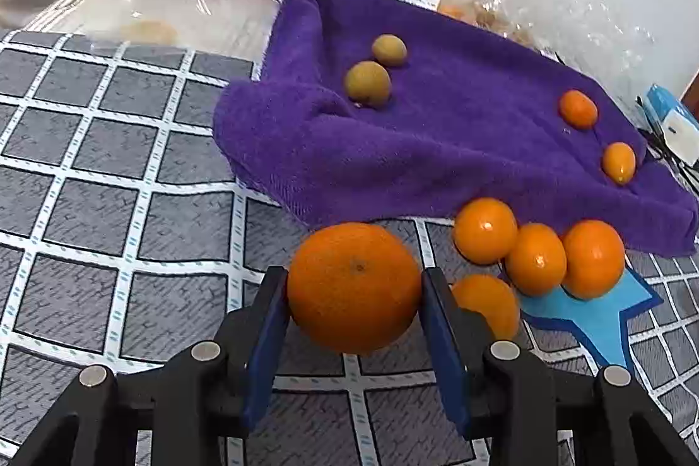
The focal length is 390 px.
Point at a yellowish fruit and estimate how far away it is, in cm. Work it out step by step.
Location: (368, 86)
Edge pixels: (345, 75), (390, 89)
Size in the image = √((390 − 345)² + (89 − 75)²) = 47 px
True size ≈ 2.8 cm
Distance from the camera = focal length × true size ÷ size in the image = 390 × 2.8 ÷ 47 = 23.2 cm
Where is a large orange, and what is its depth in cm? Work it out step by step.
Location: (354, 280)
Edge pixels: (287, 288), (420, 288)
Size in the image = 420 − 287 = 133 px
True size ≈ 3.8 cm
Distance from the camera = focal length × true size ÷ size in the image = 390 × 3.8 ÷ 133 = 11.1 cm
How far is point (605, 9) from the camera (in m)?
0.389
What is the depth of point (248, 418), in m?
0.065
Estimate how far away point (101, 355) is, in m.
0.097
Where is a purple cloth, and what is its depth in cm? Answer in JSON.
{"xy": [470, 123], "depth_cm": 25.9}
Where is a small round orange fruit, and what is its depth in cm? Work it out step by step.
Location: (484, 234)
Edge pixels: (468, 260), (501, 201)
Size in the image = √((501 − 468)² + (260 − 201)²) = 68 px
True size ≈ 3.0 cm
Distance from the camera = focal length × true size ÷ size in the image = 390 × 3.0 ÷ 68 = 17.2 cm
